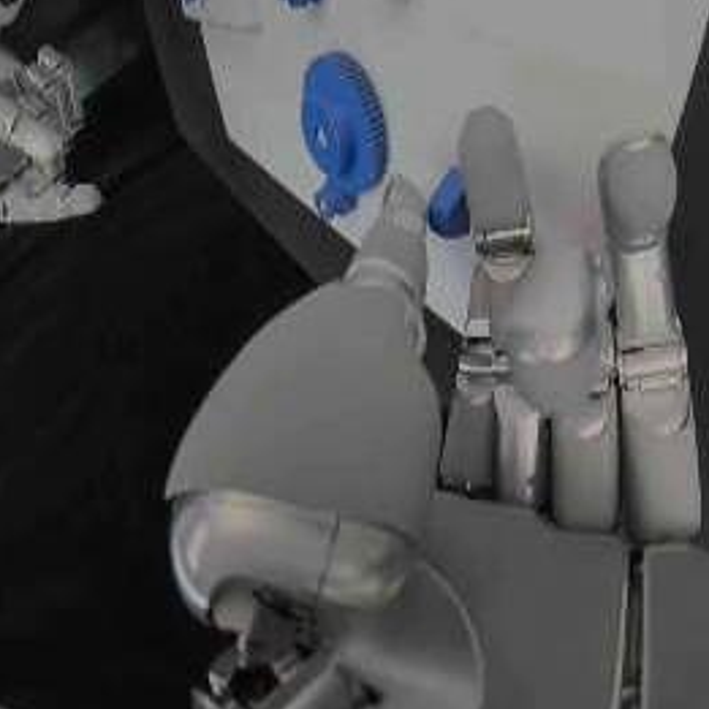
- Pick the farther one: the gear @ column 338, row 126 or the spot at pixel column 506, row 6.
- the gear @ column 338, row 126
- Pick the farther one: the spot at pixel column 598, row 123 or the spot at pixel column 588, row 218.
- the spot at pixel column 588, row 218
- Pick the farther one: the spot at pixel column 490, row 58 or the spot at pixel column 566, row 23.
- the spot at pixel column 490, row 58
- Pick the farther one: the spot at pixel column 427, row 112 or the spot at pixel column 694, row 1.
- the spot at pixel column 427, row 112
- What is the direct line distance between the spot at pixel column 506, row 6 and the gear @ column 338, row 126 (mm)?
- 96 mm
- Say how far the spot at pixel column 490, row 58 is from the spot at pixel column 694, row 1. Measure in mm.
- 73 mm
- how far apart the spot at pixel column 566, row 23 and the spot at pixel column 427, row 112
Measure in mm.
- 72 mm
